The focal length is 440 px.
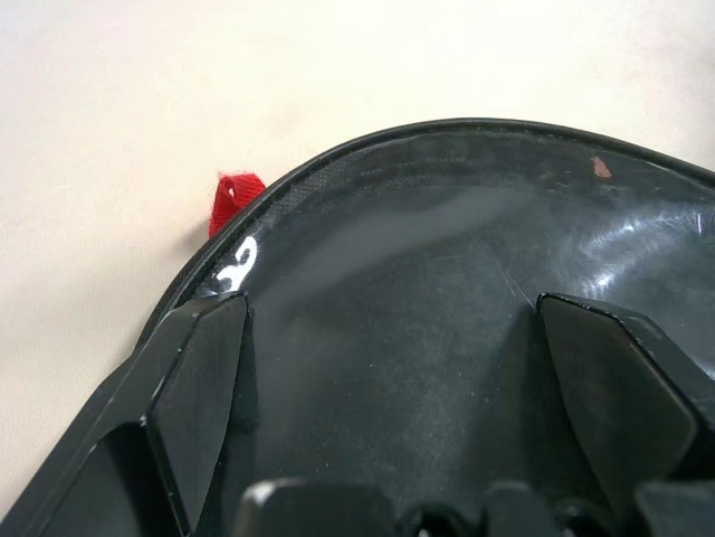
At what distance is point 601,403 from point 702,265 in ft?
0.23

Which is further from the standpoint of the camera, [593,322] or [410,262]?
[410,262]

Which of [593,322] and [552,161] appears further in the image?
[552,161]

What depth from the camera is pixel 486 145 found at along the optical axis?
0.14 meters

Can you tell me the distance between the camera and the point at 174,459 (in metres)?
0.06

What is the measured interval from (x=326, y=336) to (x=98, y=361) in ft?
0.19

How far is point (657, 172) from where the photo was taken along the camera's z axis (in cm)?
13.7

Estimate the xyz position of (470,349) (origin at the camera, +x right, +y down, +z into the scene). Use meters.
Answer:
(0.027, 0.019, 0.103)

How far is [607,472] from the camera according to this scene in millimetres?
75

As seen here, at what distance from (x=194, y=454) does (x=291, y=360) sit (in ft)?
0.11

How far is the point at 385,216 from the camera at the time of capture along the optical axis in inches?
4.80

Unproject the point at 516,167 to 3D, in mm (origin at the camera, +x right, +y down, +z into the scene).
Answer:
(49, -32, 135)

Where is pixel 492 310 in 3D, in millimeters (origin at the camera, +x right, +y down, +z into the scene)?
(33, 10, 108)

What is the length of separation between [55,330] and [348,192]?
84 mm

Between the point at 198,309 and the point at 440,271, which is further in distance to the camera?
the point at 440,271

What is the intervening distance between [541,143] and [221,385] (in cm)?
12.0

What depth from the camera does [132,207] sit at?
0.14 m

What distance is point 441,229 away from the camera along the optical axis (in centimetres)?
12.1

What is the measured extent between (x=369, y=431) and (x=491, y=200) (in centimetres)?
7.4

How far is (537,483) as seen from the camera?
0.291 feet

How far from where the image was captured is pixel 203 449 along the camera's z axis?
0.07 m
